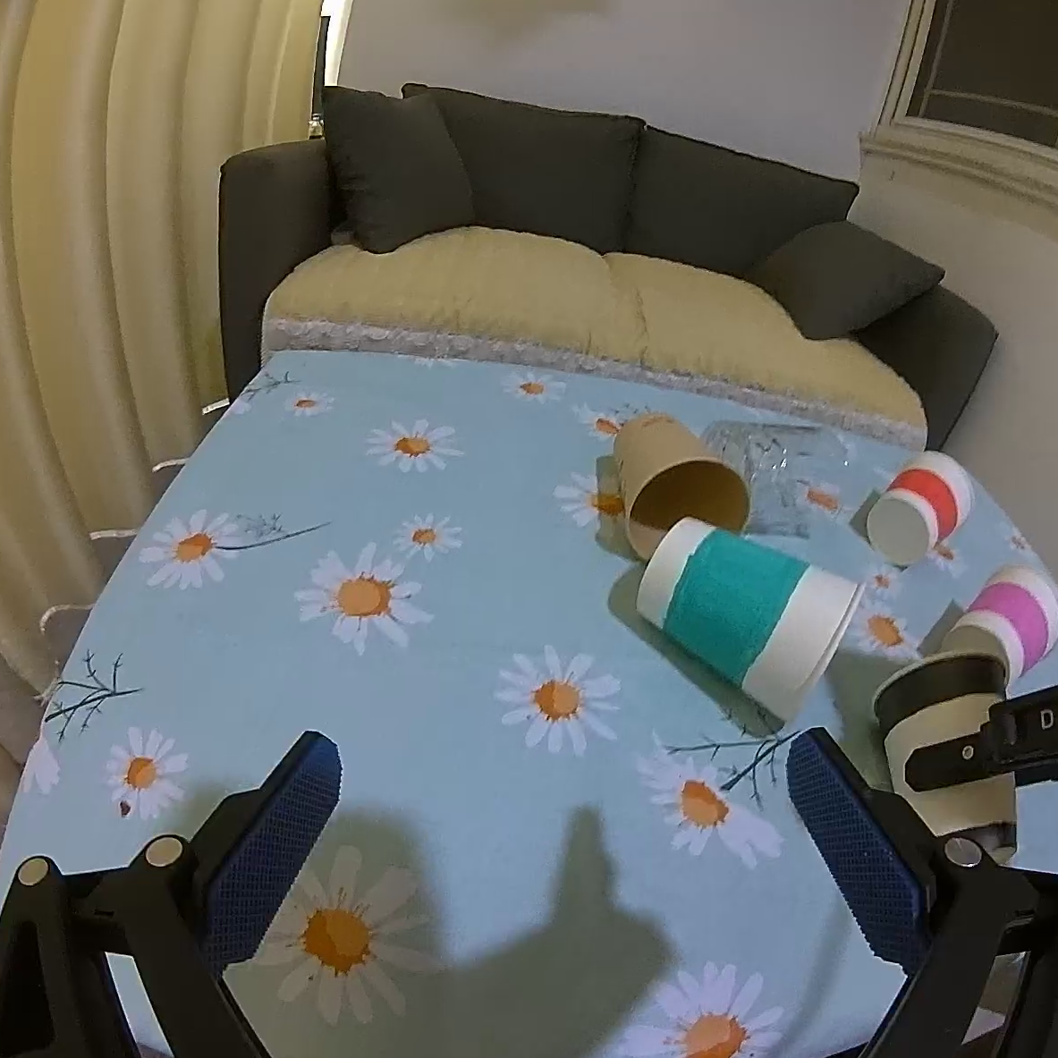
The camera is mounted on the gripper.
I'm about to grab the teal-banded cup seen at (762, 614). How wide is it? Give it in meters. 0.059 m
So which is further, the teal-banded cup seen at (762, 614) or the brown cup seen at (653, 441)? the brown cup
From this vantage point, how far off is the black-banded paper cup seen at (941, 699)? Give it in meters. 0.199 m
